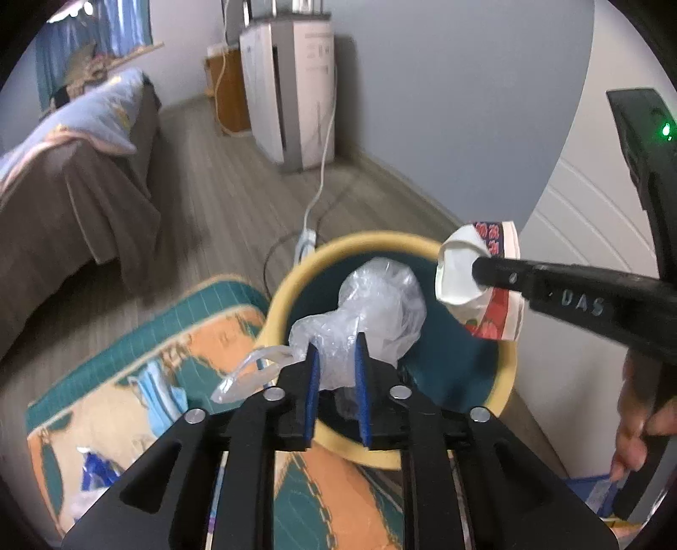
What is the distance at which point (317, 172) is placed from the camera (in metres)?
0.891

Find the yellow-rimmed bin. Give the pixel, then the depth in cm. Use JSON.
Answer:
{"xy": [506, 372], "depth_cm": 20.5}

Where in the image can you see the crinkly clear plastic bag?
[381,305]

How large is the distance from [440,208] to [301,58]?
0.627 m

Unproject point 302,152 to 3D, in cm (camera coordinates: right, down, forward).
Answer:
(-13.1, -45.5, 85.3)

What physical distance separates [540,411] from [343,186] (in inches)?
33.26

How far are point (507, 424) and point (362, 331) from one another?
1.608 ft

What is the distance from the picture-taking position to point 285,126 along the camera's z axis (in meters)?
0.746

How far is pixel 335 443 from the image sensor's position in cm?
17.4

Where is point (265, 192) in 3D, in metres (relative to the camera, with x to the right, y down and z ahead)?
(-0.249, -0.294, 0.819)

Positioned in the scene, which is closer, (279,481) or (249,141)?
(279,481)

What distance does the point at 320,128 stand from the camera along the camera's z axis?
2.658 feet

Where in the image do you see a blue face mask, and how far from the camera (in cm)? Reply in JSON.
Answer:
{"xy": [159, 396], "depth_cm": 18.5}

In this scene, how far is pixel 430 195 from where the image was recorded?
0.678 meters

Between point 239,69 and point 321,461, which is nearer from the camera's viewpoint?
point 321,461

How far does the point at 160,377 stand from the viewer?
201 millimetres

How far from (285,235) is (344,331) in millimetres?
602

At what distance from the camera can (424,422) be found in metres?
0.063

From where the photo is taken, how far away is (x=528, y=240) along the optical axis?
306 mm
